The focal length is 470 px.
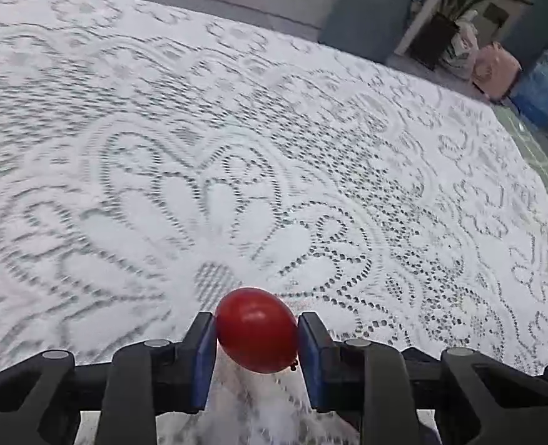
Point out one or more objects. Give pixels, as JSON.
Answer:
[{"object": "lace cloth", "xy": [10, 171]}]

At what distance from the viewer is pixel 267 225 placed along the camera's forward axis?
267 millimetres

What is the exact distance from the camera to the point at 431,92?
0.52 metres

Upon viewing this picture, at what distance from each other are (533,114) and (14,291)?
98.49 inches

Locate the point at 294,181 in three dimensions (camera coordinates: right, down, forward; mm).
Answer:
(14, -27, 303)

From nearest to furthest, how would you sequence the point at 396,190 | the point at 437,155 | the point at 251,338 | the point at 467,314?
the point at 251,338, the point at 467,314, the point at 396,190, the point at 437,155

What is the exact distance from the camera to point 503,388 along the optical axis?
8.4cm

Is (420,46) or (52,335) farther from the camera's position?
(420,46)

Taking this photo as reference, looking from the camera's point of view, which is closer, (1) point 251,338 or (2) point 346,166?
(1) point 251,338

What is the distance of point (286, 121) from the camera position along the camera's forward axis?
0.34 metres

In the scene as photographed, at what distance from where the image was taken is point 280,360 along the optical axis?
15.2 centimetres

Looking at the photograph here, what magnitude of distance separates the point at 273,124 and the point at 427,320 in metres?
0.17

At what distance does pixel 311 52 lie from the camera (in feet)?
1.46

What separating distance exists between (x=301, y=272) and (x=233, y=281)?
0.141ft

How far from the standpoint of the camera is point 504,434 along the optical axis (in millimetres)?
62

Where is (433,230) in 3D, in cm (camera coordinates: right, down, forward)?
(12.0, 0.6, 33.8)

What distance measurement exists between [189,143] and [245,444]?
0.585 feet

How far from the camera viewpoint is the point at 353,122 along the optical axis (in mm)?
385
